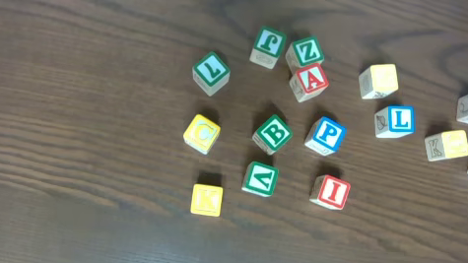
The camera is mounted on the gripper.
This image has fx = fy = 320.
Prompt: If you swept your eyes down from the top edge of the picture, which of the yellow cube at x=203, y=131 or the red-faced cube at x=330, y=192 would you come to first?
Response: The yellow cube.

Prompt: When shrinking the frame from the right edge only, which survives the crop longest, the red-faced cube at x=330, y=192 or the yellow cube at x=203, y=131?
Response: The yellow cube.

Prompt: Which of the red-faced cube at x=330, y=192 or the green-faced cube at x=212, y=72 does not have the other one to its left, from the camera's view?
Response: The green-faced cube.

Prompt: If the picture were mirrored top-to-bottom, would the green-faced cube at x=212, y=72 then sit nearer the bottom edge than the red-faced cube at x=330, y=192?
Response: Yes.

Prompt: In image coordinates where y increases downward, which object has the smaller y value: the green-faced cube at x=212, y=72 or the yellow cube at x=203, y=131?
Response: The green-faced cube.

